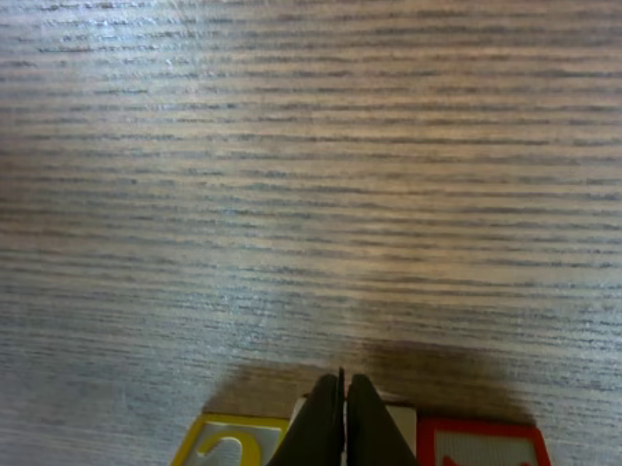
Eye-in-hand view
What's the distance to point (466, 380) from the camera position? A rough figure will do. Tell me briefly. Roughly 0.10 metres from the viewpoint.
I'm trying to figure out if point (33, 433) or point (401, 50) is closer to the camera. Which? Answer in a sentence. Point (401, 50) is the nearer one.
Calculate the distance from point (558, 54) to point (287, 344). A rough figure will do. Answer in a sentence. They're about 0.08 metres apart.
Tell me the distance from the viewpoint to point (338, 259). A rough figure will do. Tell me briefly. Estimated at 0.10 metres.
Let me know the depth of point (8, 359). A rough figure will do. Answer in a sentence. Point (8, 359) sits about 0.13 metres away.
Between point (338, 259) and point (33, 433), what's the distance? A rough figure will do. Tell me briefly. About 0.12 metres apart.
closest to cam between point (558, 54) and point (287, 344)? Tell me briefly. Closer: point (558, 54)
